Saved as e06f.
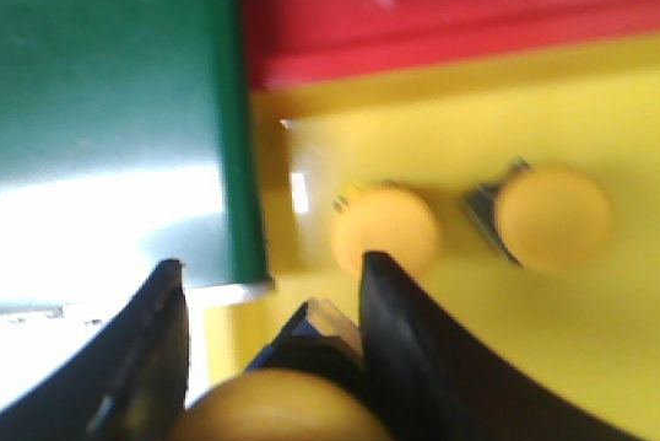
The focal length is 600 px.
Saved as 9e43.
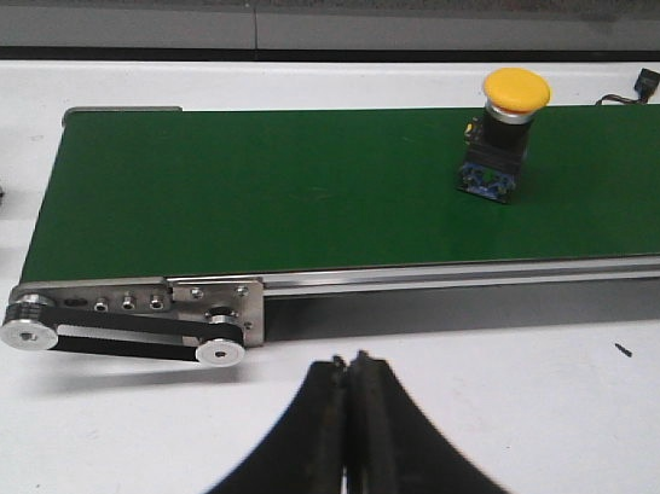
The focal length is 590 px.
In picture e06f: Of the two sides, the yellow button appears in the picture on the right.
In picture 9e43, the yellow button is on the right.
